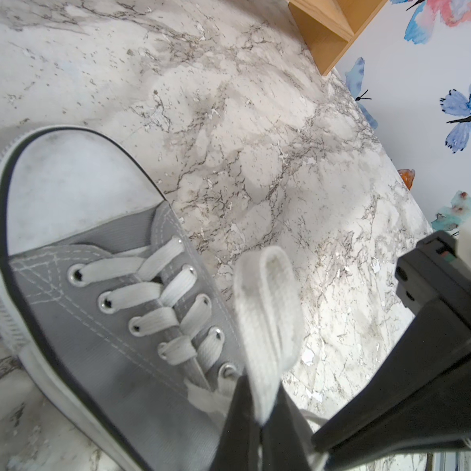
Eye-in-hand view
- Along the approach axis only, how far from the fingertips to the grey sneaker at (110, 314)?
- About 29 millimetres.
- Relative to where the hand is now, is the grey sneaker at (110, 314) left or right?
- Left.
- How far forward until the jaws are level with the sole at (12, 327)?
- About 17 millimetres.
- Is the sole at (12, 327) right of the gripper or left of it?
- Left.
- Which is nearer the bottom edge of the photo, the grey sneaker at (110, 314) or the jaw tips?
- The jaw tips.
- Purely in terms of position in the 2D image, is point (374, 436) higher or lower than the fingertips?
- Lower.
